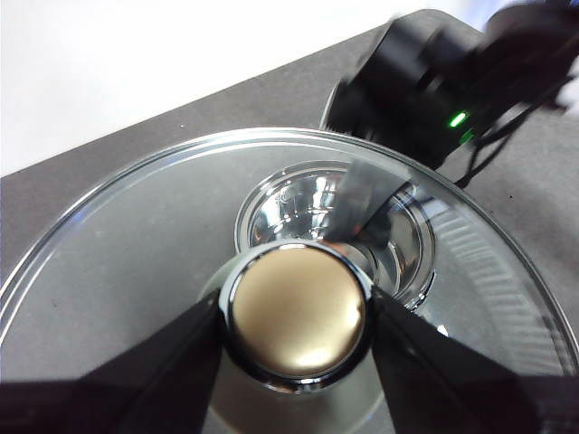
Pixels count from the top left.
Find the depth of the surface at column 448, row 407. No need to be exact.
8 cm
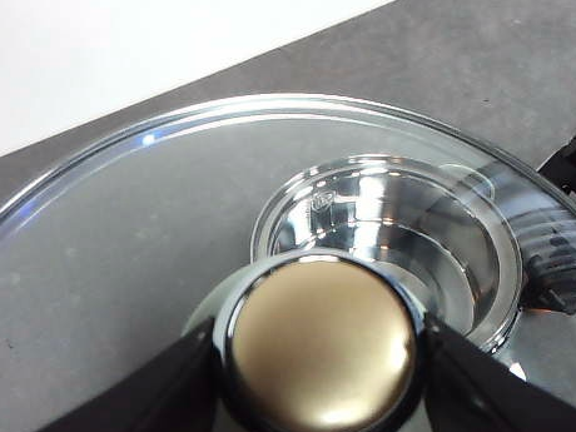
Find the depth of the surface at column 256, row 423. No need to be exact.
10 cm
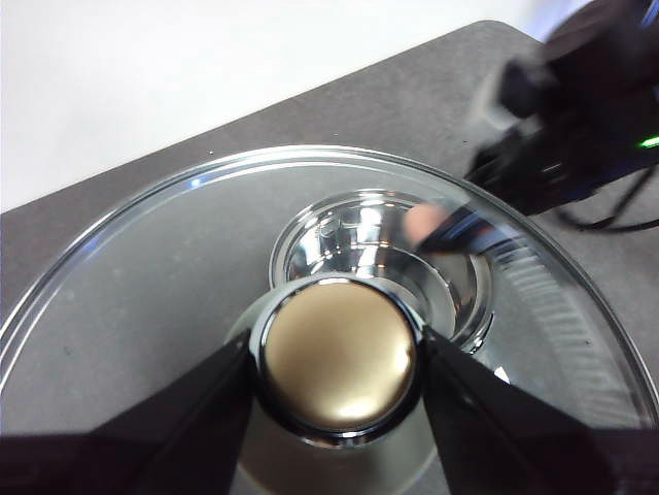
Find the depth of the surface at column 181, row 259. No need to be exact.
62 cm
